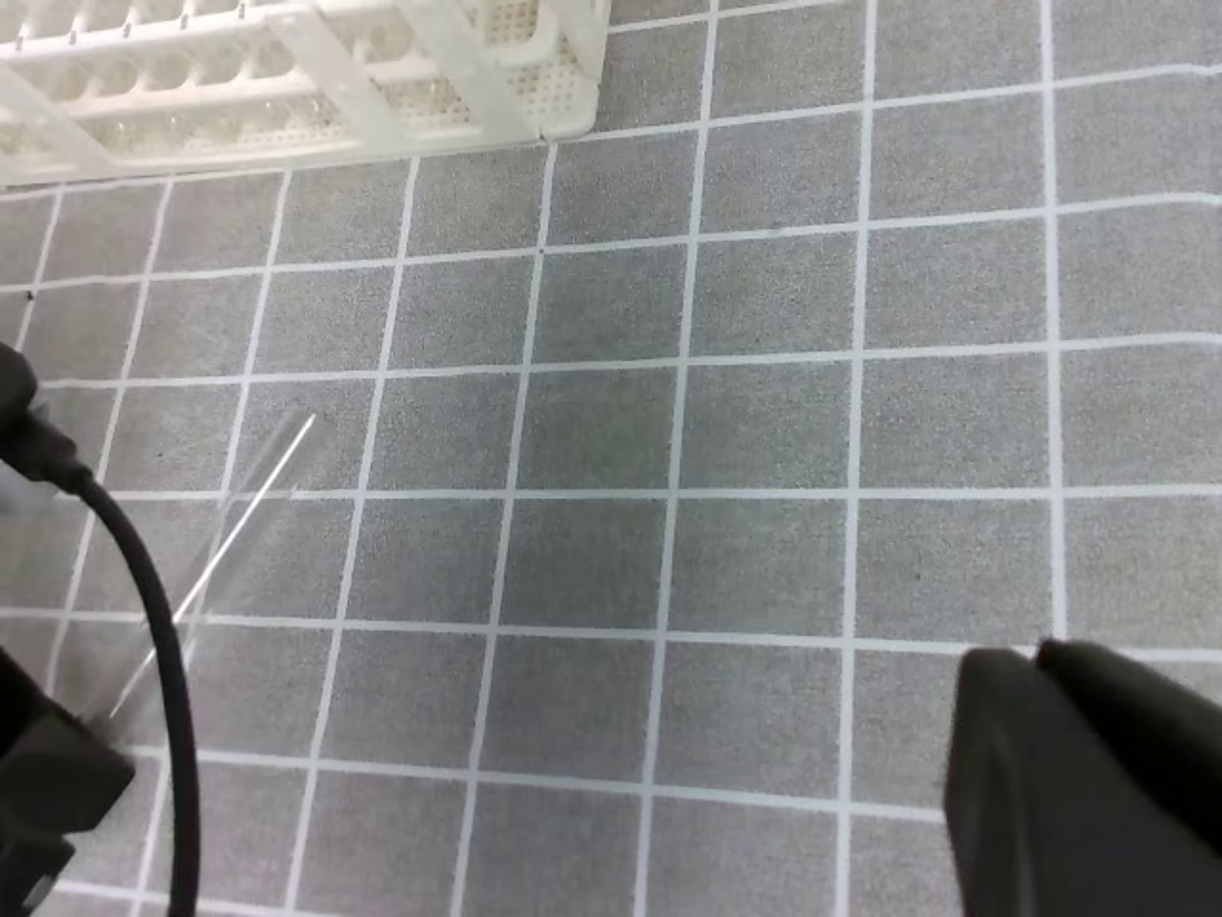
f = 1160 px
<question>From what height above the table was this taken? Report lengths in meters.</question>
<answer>0.292 meters.</answer>
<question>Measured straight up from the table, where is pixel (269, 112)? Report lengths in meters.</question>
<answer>0.020 meters.</answer>
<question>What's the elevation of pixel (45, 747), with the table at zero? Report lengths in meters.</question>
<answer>0.034 meters.</answer>
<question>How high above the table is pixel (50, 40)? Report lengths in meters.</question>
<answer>0.065 meters.</answer>
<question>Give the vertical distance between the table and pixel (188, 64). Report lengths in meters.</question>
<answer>0.044 meters.</answer>
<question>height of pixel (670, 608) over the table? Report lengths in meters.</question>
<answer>0.000 meters.</answer>
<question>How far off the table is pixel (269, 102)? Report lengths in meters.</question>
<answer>0.027 meters.</answer>
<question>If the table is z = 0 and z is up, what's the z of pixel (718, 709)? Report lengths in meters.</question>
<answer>0.000 meters.</answer>
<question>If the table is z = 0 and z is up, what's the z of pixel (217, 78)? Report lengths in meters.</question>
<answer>0.036 meters.</answer>
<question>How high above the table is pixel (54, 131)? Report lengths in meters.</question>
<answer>0.028 meters.</answer>
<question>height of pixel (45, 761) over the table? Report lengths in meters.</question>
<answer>0.032 meters.</answer>
